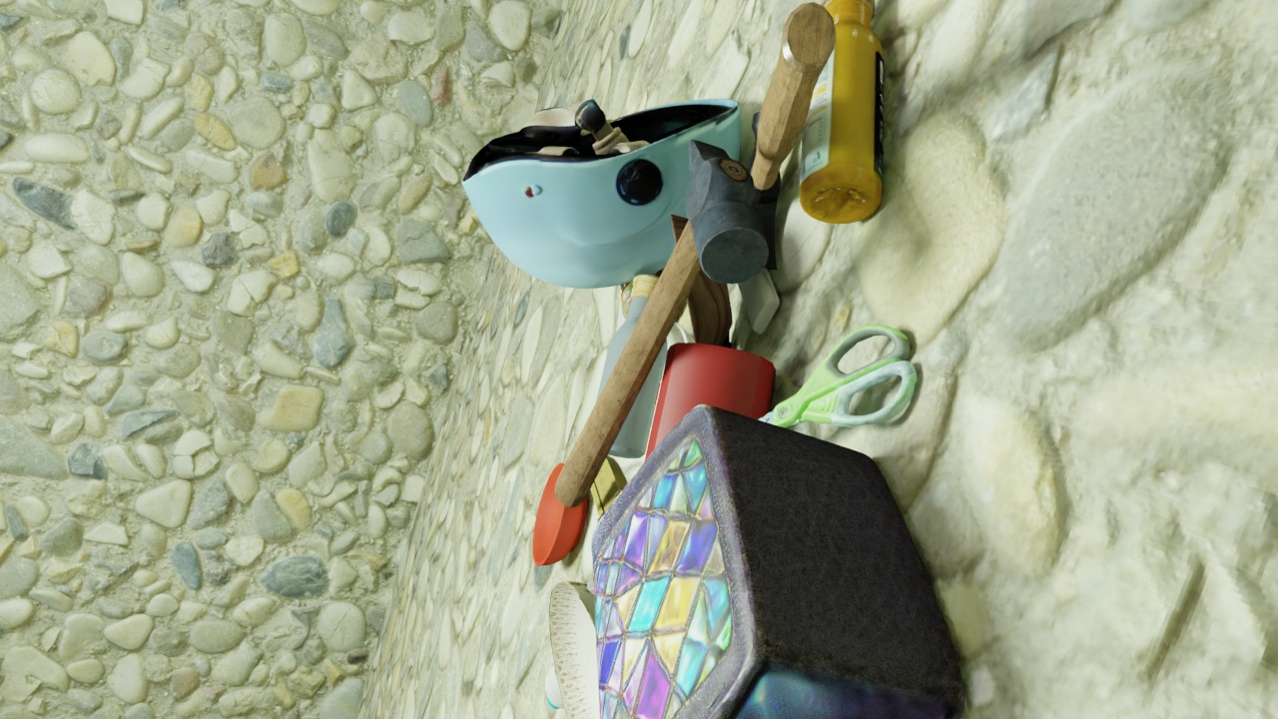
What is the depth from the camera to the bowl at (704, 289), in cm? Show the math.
Edge pixels: (684, 217), (709, 344)
Real span across the line of sight: about 10.1 cm
Apparent span = sqrt((709 - 684)^2 + (344 - 217)^2) = 129 px
Focal length: about 920 px
Distance from the camera = focal length * real span / apparent span = 920 * 10.1 / 129 = 72.0 cm
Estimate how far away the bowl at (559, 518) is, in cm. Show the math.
Edge pixels: (564, 464), (538, 566)
Real span across the line of sight: about 12.3 cm
Apparent span = sqrt((564 - 538)^2 + (566 - 464)^2) = 105 px
Distance from the camera = focal length * real span / apparent span = 920 * 12.3 / 105 = 107.8 cm
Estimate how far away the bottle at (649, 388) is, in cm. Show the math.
Edge pixels: (655, 275), (613, 455)
Real span across the line of sight: about 16.5 cm
Apparent span = sqrt((655 - 613)^2 + (455 - 275)^2) = 185 px
Distance from the camera = focal length * real span / apparent span = 920 * 16.5 / 185 = 82.1 cm
